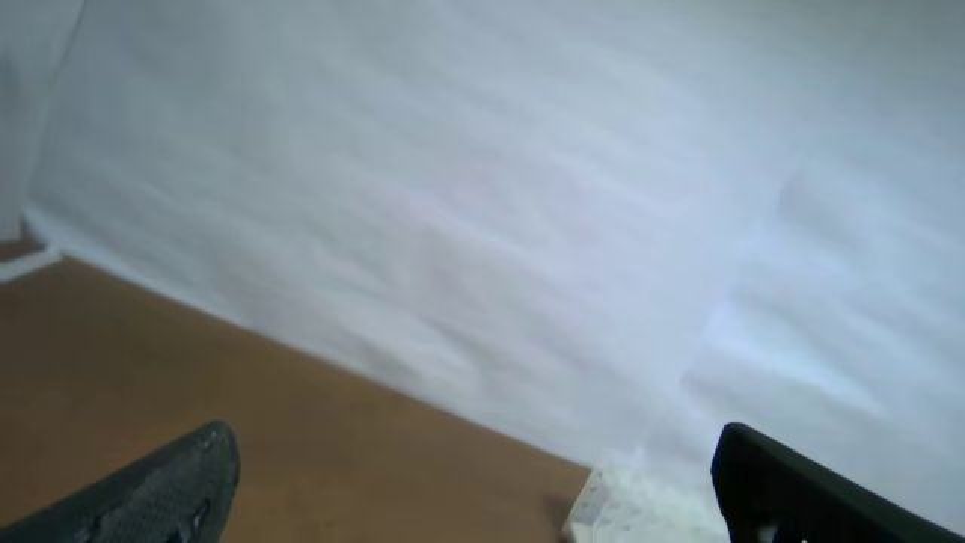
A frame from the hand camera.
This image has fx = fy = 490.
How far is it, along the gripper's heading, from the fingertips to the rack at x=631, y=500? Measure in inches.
Roughly 10.0 inches.
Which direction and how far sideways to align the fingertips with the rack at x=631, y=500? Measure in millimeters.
Right by 135 millimeters.
